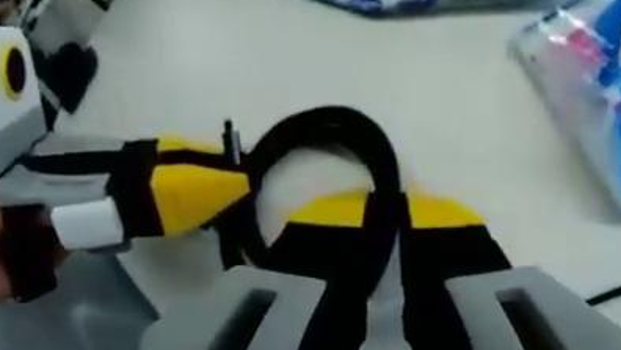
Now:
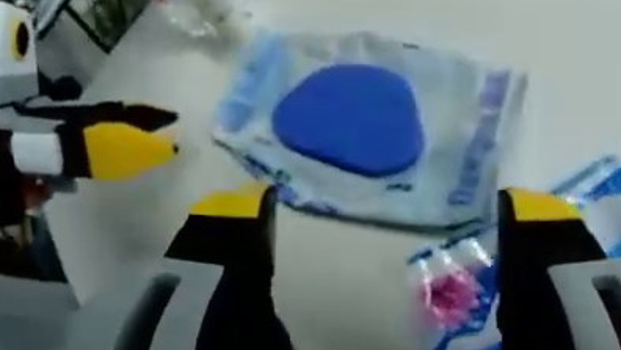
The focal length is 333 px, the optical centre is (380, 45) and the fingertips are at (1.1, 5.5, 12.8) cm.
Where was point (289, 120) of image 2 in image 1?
out of view
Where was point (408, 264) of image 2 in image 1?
[524, 32]
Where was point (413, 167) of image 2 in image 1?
out of view
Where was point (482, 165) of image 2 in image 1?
out of view
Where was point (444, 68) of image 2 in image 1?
out of view
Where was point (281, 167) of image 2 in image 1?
out of view
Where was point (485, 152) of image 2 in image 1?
out of view
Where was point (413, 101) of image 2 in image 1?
out of view
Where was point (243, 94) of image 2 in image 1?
out of view
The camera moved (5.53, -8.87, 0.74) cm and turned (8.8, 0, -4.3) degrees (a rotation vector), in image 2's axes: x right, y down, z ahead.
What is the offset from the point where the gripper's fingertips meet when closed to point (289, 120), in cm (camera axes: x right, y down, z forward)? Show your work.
Match in image 1: out of view, so can't triangulate
Estimated depth ≈ 22.3 cm
Right of the camera ≈ -6.4 cm
Down from the camera ≈ 5.2 cm
From the fingertips = (right, down, depth) - fingertips = (-6.4, 5.2, 22.3) - (1.1, 5.5, 12.8) = (-7.5, -0.3, 9.5) cm
Would the fingertips close on that exact spot? no
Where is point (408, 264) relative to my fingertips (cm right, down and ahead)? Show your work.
Match in image 1: (524, 32)
Lens distortion: too large to triangulate
Estimated depth ≈ 14.7 cm
Right of the camera ≈ 1.5 cm
Down from the camera ≈ 11.5 cm
From the fingertips = (right, down, depth) - fingertips = (1.5, 11.5, 14.7) - (1.1, 5.5, 12.8) = (0.4, 6.0, 1.9) cm
Would the fingertips close on that exact spot? no
